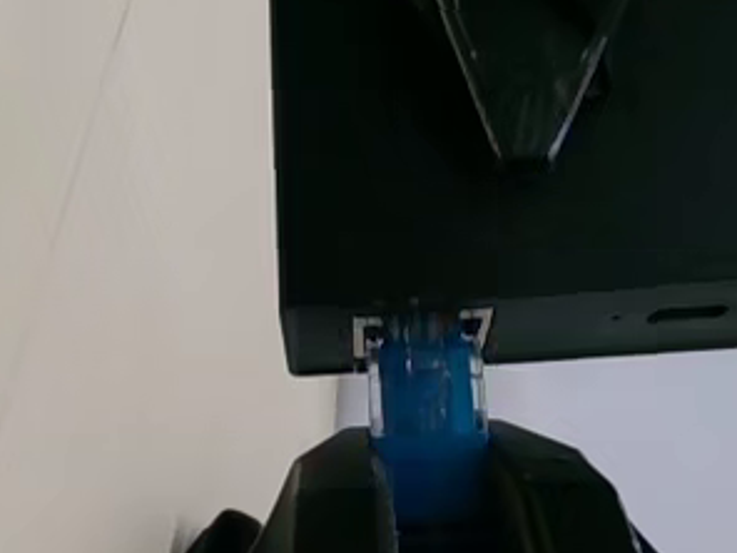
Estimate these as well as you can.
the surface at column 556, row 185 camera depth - 102 mm
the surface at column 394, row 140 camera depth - 103 mm
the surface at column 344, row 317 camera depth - 98 mm
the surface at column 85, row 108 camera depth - 389 mm
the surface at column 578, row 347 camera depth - 105 mm
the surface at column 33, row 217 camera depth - 339 mm
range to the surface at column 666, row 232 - 100 mm
